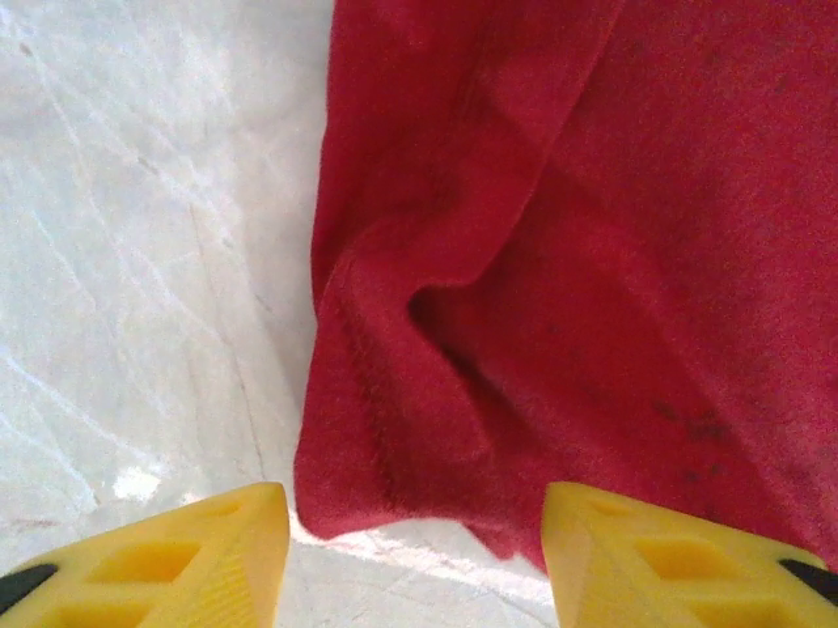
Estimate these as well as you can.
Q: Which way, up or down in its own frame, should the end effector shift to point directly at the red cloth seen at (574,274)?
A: up
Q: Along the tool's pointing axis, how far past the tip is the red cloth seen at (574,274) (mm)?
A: around 47 millimetres
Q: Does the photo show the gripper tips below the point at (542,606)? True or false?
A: false
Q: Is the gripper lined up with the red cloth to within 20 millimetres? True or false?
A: false
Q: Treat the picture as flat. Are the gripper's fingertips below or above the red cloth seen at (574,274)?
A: below
